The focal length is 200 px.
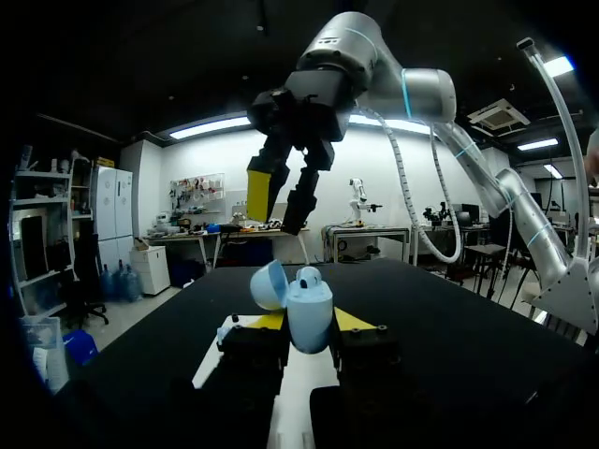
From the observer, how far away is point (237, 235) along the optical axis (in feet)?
8.108

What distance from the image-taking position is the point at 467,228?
2009 mm

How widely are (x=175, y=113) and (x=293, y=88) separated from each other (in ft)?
12.222

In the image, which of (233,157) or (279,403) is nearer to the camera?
(279,403)

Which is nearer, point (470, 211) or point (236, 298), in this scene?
point (236, 298)

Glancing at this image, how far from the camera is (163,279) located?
2.110 meters

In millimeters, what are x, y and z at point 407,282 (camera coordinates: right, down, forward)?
(241, 121, 455)

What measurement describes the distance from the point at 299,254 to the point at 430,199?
99.67 inches

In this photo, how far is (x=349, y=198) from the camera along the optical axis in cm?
308.1

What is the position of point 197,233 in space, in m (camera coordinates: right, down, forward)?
(-1.689, -0.033, 2.518)

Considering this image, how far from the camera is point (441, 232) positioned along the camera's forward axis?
3.172 m

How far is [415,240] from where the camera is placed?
2683mm

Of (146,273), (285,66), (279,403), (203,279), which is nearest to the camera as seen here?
(279,403)

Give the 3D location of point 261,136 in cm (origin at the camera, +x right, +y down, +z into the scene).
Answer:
(-87.8, -169.2, 297.4)

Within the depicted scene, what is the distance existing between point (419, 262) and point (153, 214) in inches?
195.32

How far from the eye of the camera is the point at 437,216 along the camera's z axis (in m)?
2.508

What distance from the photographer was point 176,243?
2.763m

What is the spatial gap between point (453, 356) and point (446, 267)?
11.358 feet

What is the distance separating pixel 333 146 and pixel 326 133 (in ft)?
10.493

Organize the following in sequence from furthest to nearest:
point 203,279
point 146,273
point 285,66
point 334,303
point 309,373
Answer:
point 285,66 > point 146,273 > point 203,279 > point 334,303 > point 309,373

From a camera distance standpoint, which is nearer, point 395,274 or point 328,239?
point 395,274

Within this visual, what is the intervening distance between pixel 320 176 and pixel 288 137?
302.2cm

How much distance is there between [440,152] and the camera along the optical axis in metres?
3.101
